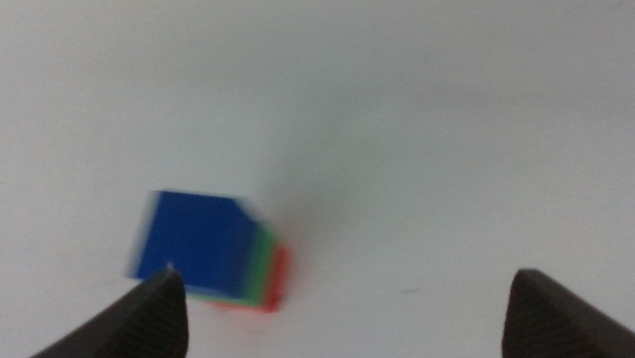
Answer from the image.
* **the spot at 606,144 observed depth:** 448 mm
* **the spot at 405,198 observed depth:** 450 mm
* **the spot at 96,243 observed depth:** 461 mm
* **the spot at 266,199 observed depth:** 461 mm
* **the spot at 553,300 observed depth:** 100 mm
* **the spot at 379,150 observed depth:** 469 mm
